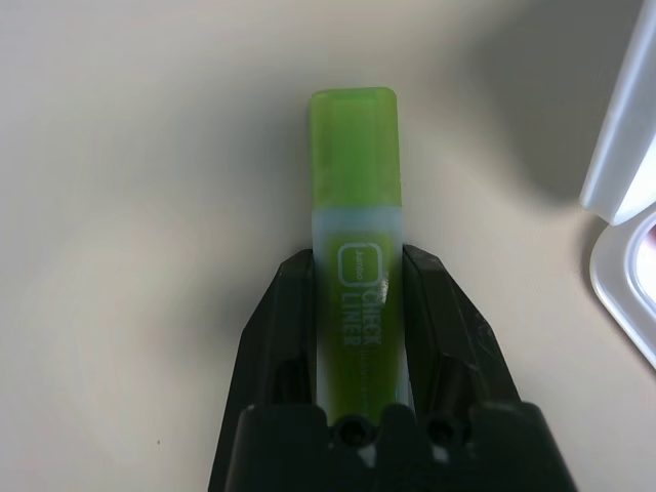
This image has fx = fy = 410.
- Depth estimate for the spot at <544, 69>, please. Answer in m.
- Estimated at 0.113 m.
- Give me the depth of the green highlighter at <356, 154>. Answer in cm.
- That's 10.2 cm.
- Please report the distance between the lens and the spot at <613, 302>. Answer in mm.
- 111 mm.
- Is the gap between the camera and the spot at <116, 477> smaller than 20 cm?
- Yes
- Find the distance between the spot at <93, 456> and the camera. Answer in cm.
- The spot at <93, 456> sits about 11.9 cm away.
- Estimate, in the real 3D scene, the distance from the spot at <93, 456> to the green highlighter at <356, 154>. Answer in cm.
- Around 11.6 cm.
